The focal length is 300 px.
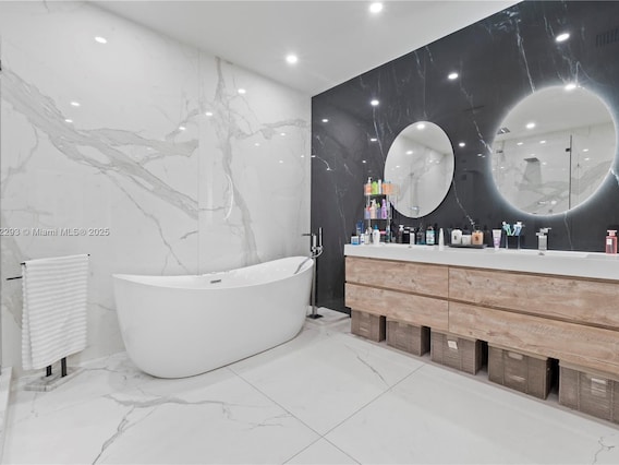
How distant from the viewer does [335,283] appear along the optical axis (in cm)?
360

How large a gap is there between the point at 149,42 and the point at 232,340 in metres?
2.55

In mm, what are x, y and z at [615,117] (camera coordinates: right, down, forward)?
(1912, -719, 1821)

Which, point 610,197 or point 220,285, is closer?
point 610,197

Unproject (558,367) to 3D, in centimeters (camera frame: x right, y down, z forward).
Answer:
(158, 85, 186)

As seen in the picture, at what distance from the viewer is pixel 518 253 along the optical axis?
6.02 ft

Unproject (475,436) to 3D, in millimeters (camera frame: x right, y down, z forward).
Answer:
(829, 1011, 1473)

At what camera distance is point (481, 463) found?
1.30m

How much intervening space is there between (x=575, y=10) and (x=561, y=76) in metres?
0.41

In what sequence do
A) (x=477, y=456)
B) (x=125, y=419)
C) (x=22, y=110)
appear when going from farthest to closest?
(x=22, y=110) > (x=125, y=419) > (x=477, y=456)

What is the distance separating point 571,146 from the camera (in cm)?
199

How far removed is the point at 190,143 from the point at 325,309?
7.71 feet

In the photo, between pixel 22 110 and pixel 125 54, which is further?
pixel 125 54

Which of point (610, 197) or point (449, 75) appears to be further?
point (449, 75)

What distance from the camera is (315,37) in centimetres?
265

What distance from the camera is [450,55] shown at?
8.44 feet

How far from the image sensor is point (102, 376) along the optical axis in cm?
211

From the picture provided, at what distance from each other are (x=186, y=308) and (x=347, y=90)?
285 centimetres

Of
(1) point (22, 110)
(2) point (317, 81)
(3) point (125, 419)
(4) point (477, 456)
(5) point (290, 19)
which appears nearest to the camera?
(4) point (477, 456)

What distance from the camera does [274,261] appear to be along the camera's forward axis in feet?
10.8

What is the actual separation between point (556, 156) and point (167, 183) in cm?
304

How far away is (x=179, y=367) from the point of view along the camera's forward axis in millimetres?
2030

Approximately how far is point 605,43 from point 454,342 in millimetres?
2156
